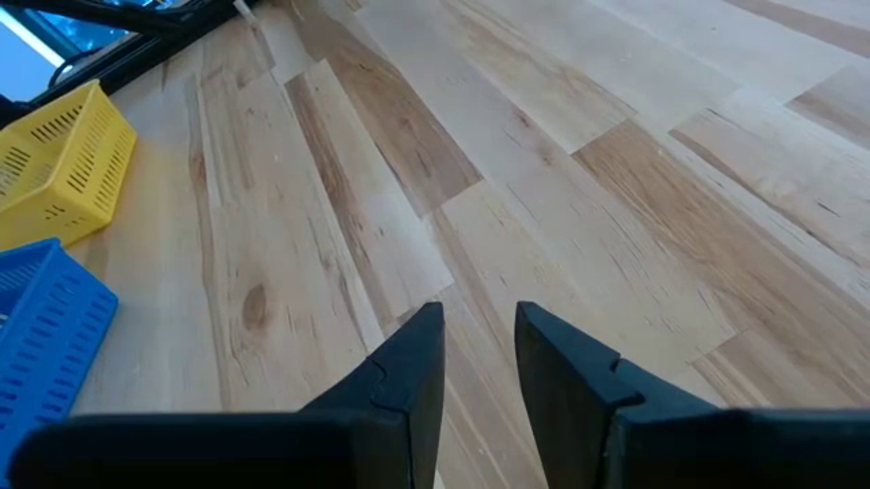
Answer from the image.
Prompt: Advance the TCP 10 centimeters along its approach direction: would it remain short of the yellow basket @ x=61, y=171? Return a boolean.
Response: True

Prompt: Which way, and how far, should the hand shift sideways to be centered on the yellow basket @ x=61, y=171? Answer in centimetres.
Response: left 30

